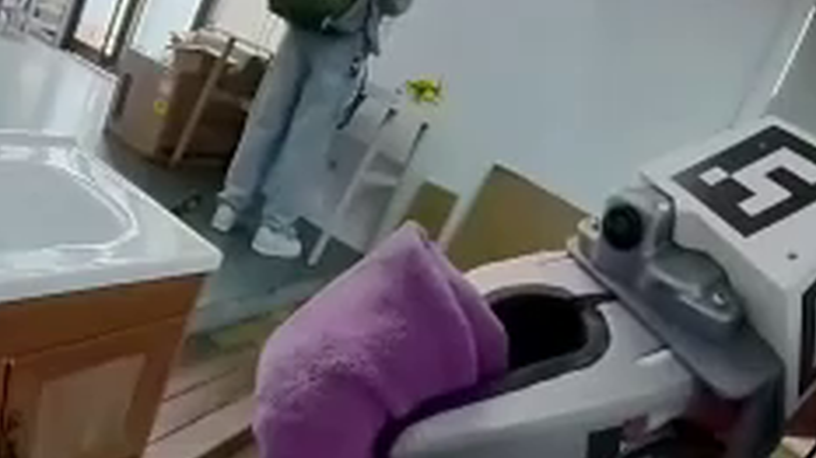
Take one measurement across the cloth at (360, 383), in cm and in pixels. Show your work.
Actual span ~ 7.6 cm
Edge pixels: (256, 374), (487, 394)
Span in pixels = sqrt((487 - 256)**2 + (394 - 374)**2) = 232 px
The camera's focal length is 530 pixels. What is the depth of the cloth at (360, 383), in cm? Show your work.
Depth = focal length * actual span / span in pixels = 530 * 7.6 / 232 = 17.4 cm
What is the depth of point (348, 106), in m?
1.963
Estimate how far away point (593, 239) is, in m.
0.190
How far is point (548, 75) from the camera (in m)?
2.408
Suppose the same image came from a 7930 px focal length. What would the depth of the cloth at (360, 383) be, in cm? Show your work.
Depth = focal length * actual span / span in pixels = 7930 * 7.6 / 232 = 259.8 cm
